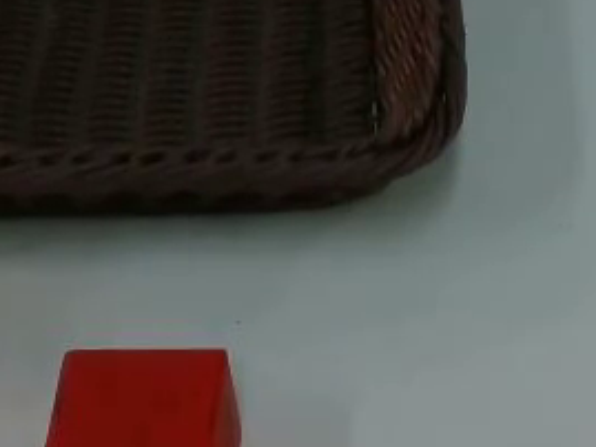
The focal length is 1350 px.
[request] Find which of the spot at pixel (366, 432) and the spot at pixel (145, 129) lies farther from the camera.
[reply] the spot at pixel (145, 129)
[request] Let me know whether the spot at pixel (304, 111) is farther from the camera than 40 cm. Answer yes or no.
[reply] yes
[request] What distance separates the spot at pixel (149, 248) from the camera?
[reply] 49.3 cm
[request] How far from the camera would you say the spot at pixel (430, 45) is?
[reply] 45.8 cm
